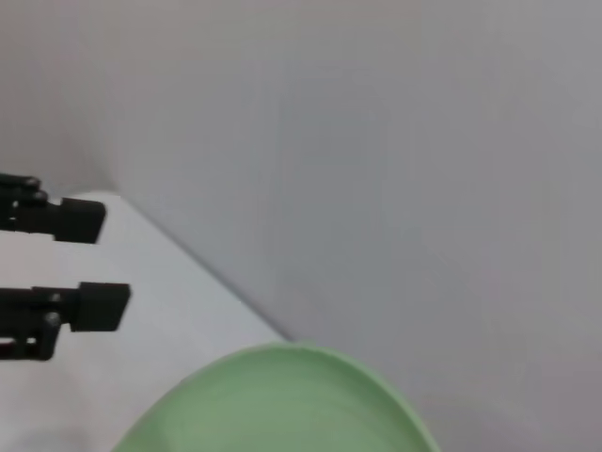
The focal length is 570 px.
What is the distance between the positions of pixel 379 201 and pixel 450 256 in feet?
0.22

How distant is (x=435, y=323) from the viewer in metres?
0.43

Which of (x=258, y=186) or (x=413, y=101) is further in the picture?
(x=258, y=186)

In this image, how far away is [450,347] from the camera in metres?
0.43

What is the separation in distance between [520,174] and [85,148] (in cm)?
54.4

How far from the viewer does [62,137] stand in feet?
2.41

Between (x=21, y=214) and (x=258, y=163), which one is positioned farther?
(x=258, y=163)

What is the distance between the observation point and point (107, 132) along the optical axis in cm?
65.8

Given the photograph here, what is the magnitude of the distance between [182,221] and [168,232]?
0.04 meters

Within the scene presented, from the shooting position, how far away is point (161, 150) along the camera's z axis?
23.63 inches

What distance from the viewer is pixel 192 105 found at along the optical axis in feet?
1.75

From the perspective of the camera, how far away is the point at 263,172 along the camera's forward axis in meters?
0.51

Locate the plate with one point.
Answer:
(283, 396)

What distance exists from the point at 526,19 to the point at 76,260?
47.6 centimetres

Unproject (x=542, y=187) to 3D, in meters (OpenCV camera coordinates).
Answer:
(0.140, -0.024, 0.343)

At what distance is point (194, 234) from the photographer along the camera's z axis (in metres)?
0.62

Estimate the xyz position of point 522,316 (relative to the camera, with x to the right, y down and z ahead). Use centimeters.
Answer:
(14.3, 5.9, 38.1)
